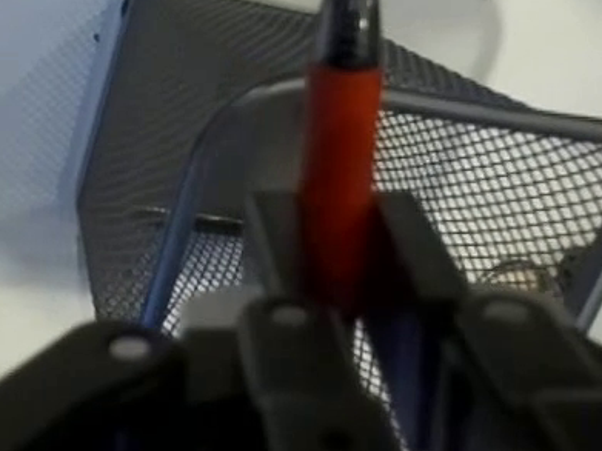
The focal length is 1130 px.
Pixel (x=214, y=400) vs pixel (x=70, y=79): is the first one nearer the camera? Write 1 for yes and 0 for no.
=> 1
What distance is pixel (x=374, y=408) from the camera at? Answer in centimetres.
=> 10.6
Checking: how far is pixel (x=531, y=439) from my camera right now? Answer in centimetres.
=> 10.8
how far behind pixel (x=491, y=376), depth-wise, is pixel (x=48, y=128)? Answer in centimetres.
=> 17.8
